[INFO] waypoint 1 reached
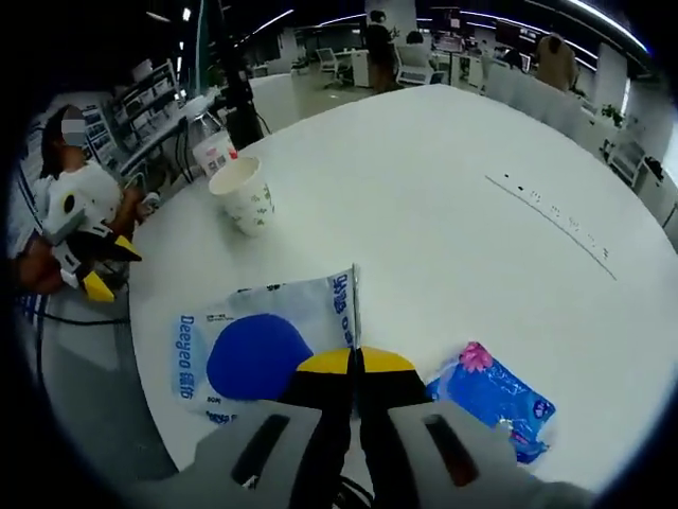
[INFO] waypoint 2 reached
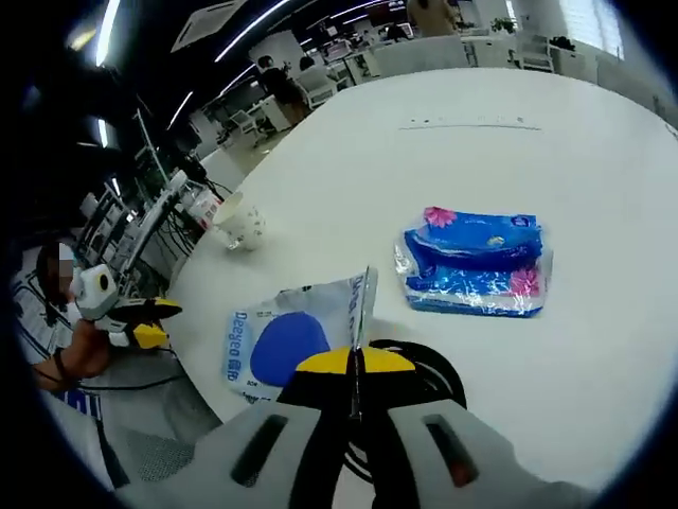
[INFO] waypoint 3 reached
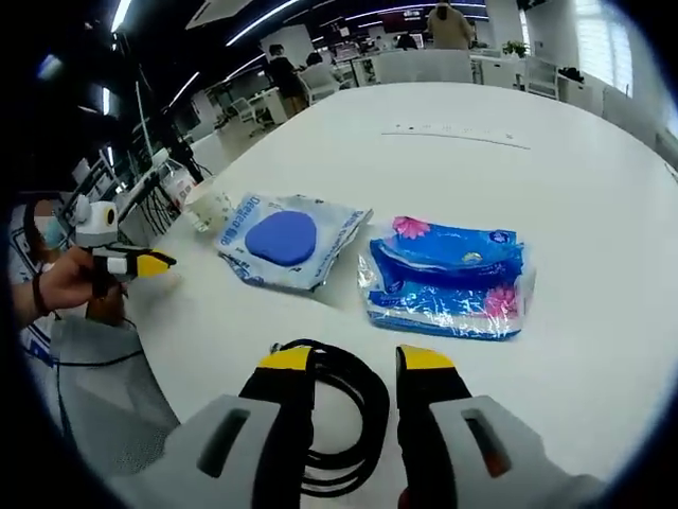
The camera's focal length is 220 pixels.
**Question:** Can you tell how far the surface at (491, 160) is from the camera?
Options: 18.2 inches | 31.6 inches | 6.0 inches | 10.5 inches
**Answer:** 10.5 inches

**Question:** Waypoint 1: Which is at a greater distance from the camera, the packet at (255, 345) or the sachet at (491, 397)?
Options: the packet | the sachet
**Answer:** the packet

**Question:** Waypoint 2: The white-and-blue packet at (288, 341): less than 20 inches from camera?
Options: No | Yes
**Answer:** Yes

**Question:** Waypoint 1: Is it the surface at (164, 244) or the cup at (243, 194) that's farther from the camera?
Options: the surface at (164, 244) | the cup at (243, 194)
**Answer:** the surface at (164, 244)

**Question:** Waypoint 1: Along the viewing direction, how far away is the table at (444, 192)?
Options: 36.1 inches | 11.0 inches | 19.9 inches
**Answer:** 11.0 inches

